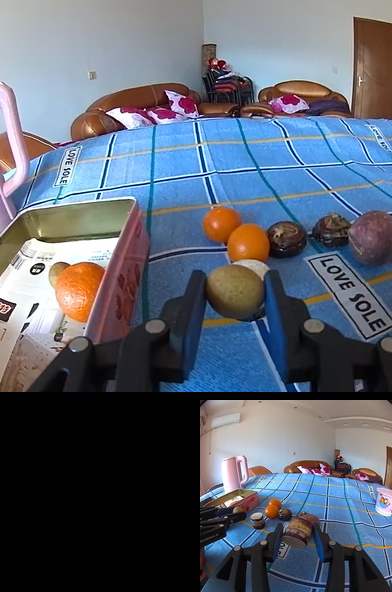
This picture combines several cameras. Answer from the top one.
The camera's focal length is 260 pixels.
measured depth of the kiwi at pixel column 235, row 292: 4.0 in
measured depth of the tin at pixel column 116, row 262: 6.3 in
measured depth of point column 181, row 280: 7.7 in
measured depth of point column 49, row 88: 79.4 in
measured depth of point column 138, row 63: 116.3 in
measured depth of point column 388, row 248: 6.1 in
